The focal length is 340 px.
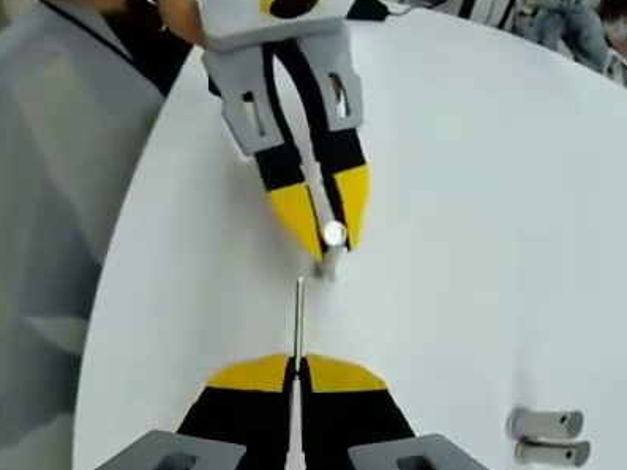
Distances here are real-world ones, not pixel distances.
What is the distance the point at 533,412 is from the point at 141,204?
0.346 meters

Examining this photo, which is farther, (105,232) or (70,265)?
(105,232)

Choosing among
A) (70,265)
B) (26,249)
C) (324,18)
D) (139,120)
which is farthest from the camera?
(139,120)

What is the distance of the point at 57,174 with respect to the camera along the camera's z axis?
0.202m

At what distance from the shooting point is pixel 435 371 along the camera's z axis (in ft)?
0.691

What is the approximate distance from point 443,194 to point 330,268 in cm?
13.0

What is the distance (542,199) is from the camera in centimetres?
28.6

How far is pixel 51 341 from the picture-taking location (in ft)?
0.617

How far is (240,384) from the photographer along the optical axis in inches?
3.35

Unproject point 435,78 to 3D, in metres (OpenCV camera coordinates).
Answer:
(0.149, -0.183, 0.350)

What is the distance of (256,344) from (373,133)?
209 millimetres

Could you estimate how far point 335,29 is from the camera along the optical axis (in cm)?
16.1

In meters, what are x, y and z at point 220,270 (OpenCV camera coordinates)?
(-0.065, 0.026, 0.229)

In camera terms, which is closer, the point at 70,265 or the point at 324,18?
the point at 324,18

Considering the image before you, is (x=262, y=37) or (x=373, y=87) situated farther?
(x=373, y=87)

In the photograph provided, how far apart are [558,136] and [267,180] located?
393 mm

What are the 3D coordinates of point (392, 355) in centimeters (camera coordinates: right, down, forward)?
(5.4, 8.2, 21.4)

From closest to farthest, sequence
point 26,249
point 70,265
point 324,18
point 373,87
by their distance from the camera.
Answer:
point 324,18 → point 26,249 → point 70,265 → point 373,87

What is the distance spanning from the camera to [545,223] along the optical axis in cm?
27.4

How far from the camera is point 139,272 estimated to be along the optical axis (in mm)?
221

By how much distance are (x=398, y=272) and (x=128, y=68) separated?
305 millimetres

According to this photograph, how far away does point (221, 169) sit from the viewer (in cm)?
26.6

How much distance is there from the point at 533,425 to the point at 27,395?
0.357m
